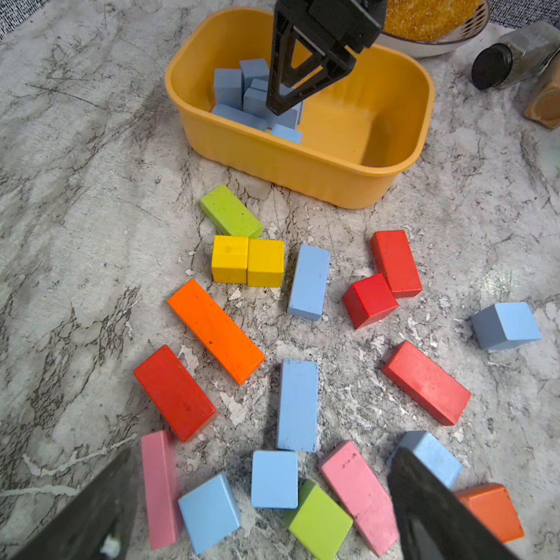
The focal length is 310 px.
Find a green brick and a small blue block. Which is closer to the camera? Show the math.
Green brick: pixel (223, 206), depth ~ 28.9 cm
Small blue block: pixel (210, 514), depth ~ 18.7 cm
Compare the depths: 18.7 < 28.9
Answer: small blue block
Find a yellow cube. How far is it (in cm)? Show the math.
Location: (266, 249)
Endpoints: (264, 286), (267, 240)
Size in the image = sqrt((267 - 264)**2 + (286 - 240)**2) = 46 px
Physical size ~ 3.6 cm
Depth = focal length * physical size / size in the image = 310 * 3.6 / 46 = 24.3 cm
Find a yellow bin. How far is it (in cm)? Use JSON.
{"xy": [366, 119], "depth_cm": 36.1}
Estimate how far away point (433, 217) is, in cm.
31.6
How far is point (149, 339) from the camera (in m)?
0.25
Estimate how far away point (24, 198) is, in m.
0.30
